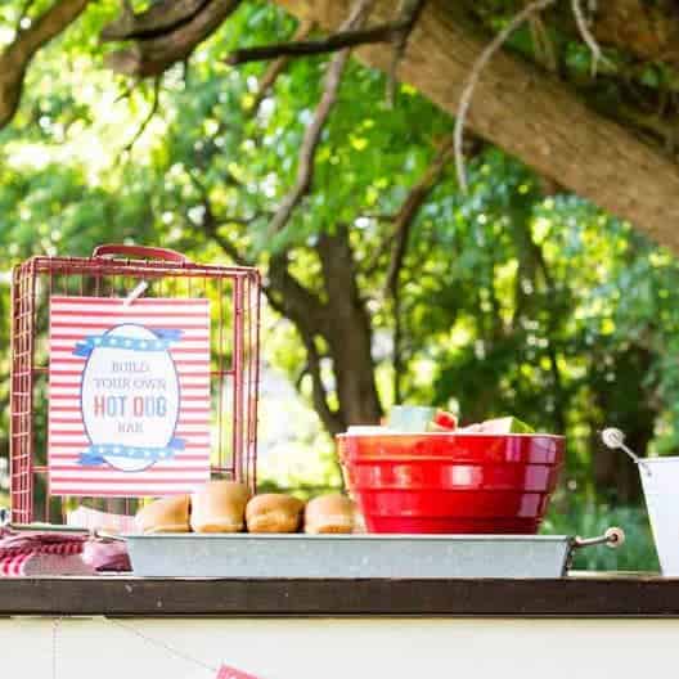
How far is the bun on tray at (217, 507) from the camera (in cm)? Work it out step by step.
Endpoints: (191, 498), (249, 498)
Physical span ≈ 7.0 cm
Span in pixels = 249 − 191 = 58 px
Focal length ≈ 3570 px
Depth = focal length × physical span ÷ span in pixels = 3570 × 7.0 ÷ 58 = 430.9 cm
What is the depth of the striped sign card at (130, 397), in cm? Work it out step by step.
Endpoints: (130, 297), (130, 497)
Physical span ≈ 26.8 cm
Span in pixels = 497 − 297 = 200 px
Depth = focal length × physical span ÷ span in pixels = 3570 × 26.8 ÷ 200 = 478.4 cm
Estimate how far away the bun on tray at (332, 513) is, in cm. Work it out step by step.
Endpoints: (303, 515), (356, 515)
Physical span ≈ 6.3 cm
Span in pixels = 356 − 303 = 53 px
Depth = focal length × physical span ÷ span in pixels = 3570 × 6.3 ÷ 53 = 424.4 cm
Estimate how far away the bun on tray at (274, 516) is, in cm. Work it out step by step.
Endpoints: (245, 514), (303, 514)
Physical span ≈ 7.0 cm
Span in pixels = 303 − 245 = 58 px
Depth = focal length × physical span ÷ span in pixels = 3570 × 7.0 ÷ 58 = 430.9 cm
